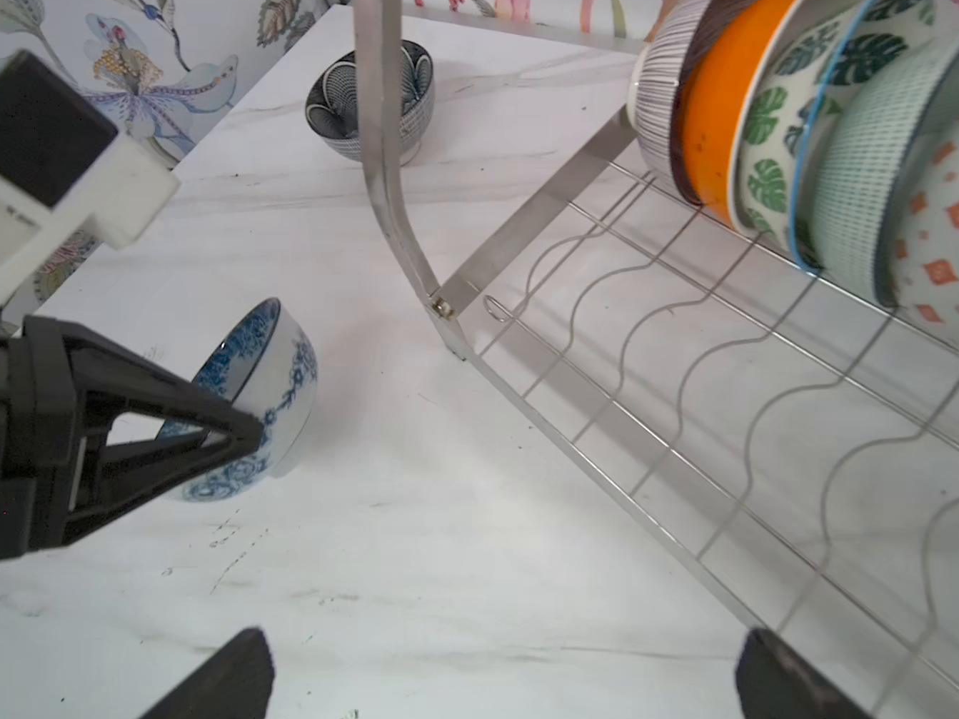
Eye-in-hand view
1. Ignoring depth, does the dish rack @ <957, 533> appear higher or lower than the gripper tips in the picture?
higher
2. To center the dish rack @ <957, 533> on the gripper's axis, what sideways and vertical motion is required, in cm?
right 22.3 and down 7.6
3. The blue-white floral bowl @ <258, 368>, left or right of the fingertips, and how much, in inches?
left 4.6
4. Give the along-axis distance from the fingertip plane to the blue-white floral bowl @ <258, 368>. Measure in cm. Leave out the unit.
15.3
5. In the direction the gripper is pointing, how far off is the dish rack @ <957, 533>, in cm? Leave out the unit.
11.1
